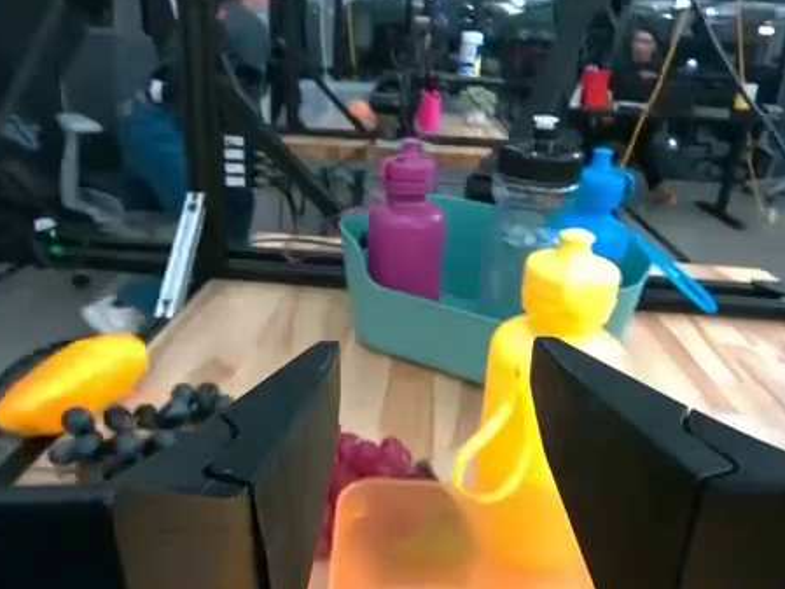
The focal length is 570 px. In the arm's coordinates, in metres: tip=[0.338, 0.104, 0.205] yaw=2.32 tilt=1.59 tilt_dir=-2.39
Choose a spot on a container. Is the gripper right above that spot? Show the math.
Container: at (441, 532)
Spot straight below the gripper: below the image
Gap right in the image ≈ 0.015 m
Gap up in the image ≈ 0.142 m
Image right, in the arm's axes = (cos(yaw), sin(yaw)) = (cos(2.32), sin(2.32)) = (-0.681, 0.732)
Image up, in the arm's axes = (-sin(yaw), cos(yaw)) = (-0.732, -0.681)
Move = gap right × image right + gap up × image up = 0.015 × (-0.681, 0.732) + 0.142 × (-0.732, -0.681) = (-0.114, -0.086) m
Goal = tip + move = (0.338, 0.104) + (-0.114, -0.086) = (0.224, 0.018) m
Length of the move = √((-0.114)² + (-0.086)²) = 0.143 m
Lined up (within 0.02 m)? 0.143 ≥ 0.02, so no
